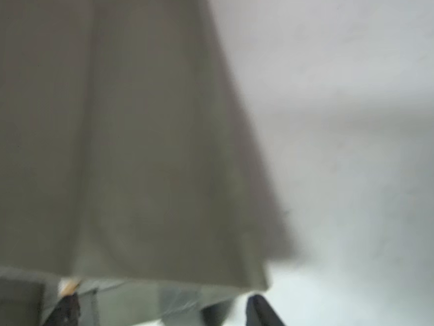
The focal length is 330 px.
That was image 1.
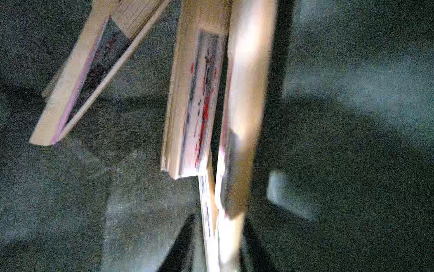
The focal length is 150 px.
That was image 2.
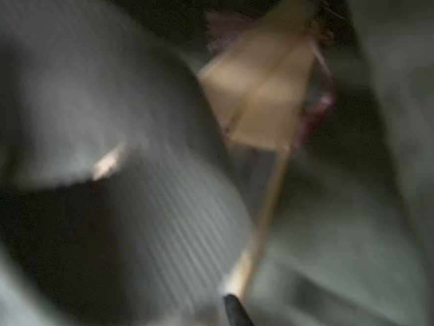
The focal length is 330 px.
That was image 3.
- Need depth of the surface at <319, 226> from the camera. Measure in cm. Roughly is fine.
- It's 16 cm away.
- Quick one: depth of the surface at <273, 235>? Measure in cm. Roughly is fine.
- Roughly 16 cm.
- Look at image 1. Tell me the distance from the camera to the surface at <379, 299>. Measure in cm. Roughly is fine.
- It's about 19 cm away.
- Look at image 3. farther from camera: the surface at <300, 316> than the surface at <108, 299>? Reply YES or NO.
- YES
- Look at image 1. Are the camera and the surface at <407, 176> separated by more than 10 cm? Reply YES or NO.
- YES
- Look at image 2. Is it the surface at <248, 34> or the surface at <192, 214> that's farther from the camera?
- The surface at <192, 214> lies farther out.
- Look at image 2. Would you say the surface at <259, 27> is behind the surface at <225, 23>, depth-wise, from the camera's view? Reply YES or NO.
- NO
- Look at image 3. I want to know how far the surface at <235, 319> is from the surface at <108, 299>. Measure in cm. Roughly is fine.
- Roughly 3 cm in a straight line.
